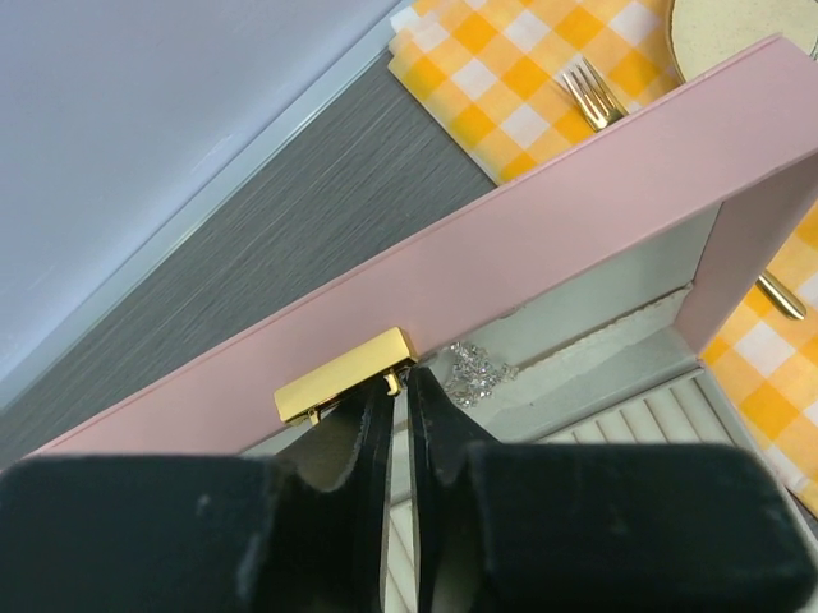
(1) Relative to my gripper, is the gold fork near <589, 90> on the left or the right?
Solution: Right.
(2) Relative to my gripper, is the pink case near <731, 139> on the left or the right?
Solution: Right.
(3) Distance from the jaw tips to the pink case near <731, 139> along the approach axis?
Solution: Approx. 0.008 metres.
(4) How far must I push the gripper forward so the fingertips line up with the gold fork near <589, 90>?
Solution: Approx. 0.249 metres.
